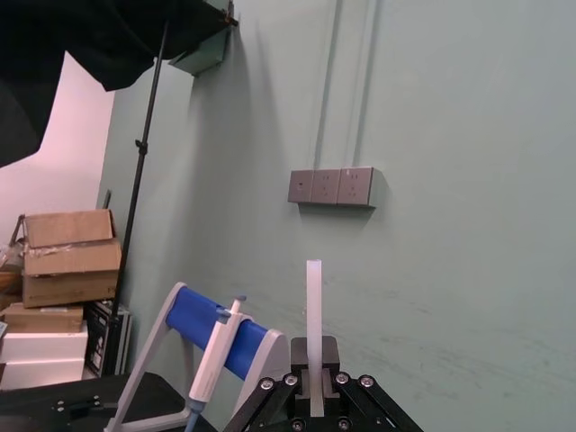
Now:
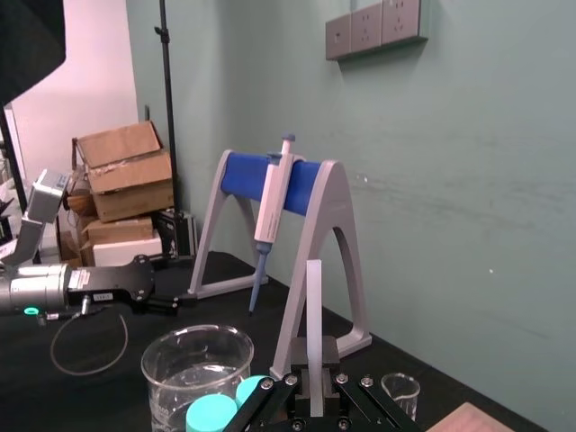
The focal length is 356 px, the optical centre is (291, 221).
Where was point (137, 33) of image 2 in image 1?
[117, 125]
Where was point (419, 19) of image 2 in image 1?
[369, 192]
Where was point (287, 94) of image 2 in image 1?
[248, 219]
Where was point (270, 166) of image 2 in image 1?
[218, 323]
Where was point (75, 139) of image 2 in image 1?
[22, 216]
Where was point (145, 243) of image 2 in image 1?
[68, 337]
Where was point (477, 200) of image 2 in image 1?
[409, 361]
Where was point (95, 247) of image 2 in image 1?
[8, 335]
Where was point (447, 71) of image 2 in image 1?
[390, 238]
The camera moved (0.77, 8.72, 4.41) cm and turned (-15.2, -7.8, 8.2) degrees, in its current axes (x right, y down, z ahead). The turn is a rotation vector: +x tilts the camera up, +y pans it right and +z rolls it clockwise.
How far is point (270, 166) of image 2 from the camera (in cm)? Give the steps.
Match in image 1: (218, 323)
Lens distortion: small
Corrected for the turn = (218, 323) rotated by (15.2, 7.8, -8.2) degrees = (277, 231)
Disparity in y = 231 - 166 = 65 px
Pixels from centre = 231 - 221 = 10 px
Depth = (focal length * move down - pixels from centre * move ahead) / disparity = (356 * 8.72 - 10 * 4.41) / 65 = (3104.32 - 44.1) / 65 = 3060.22 / 65 = 47.1 cm
